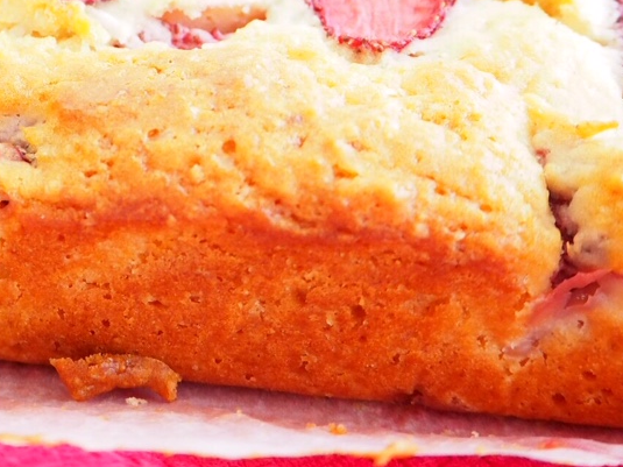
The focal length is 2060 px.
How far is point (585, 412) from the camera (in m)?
0.280
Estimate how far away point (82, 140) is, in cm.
27.9
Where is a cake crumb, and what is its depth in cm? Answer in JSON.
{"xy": [117, 375], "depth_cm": 28.3}
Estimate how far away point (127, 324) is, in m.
0.284
